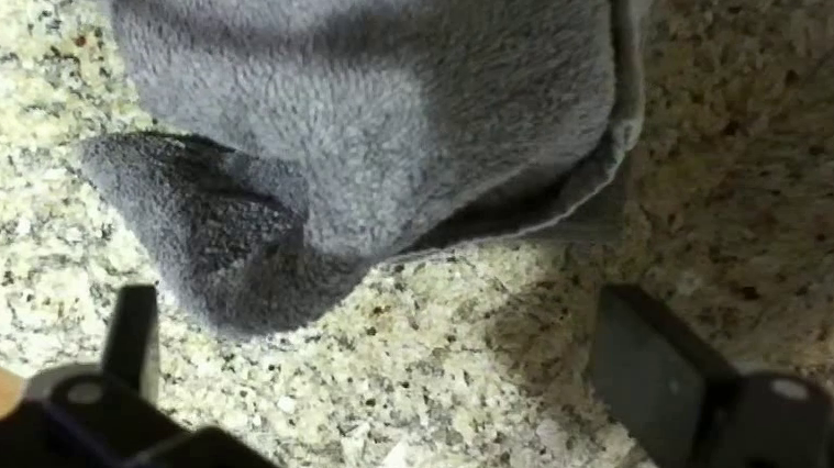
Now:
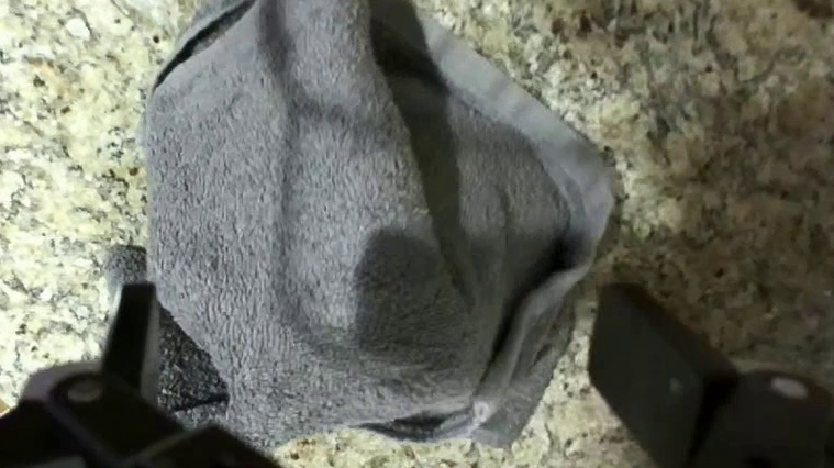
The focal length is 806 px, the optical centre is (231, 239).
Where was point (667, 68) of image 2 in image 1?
out of view
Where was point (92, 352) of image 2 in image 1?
[100, 281]
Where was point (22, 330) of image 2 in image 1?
[8, 279]
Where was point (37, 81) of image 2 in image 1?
out of view
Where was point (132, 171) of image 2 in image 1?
[79, 42]
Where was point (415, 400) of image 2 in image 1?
[548, 133]
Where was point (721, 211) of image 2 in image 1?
out of view
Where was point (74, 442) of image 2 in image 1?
on the gripper
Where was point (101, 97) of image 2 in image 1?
out of view
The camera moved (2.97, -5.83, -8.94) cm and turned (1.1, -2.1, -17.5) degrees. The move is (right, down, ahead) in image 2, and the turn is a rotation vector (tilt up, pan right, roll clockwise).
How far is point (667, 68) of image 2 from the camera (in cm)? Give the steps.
Match in image 1: out of view, so can't triangulate
Depth ~ 45.7 cm
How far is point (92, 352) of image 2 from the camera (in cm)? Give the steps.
Match in image 1: (100, 281)
Lens distortion: small
Without the rotation = (100, 281) rotated by (-1.1, 2.1, 17.5) degrees = (121, 259)
Disparity in y = 259 - 352 = -93 px
Pixels from centre = 259 - 239 = 20 px
Depth = (focal length * move down - pixels from centre * move ahead) / disparity = (806 * (-5.83) - 20 * (-8.94)) / (-93) = (-4698.98 - (-178.8)) / (-93) = -4520.18 / (-93) = 48.6 cm
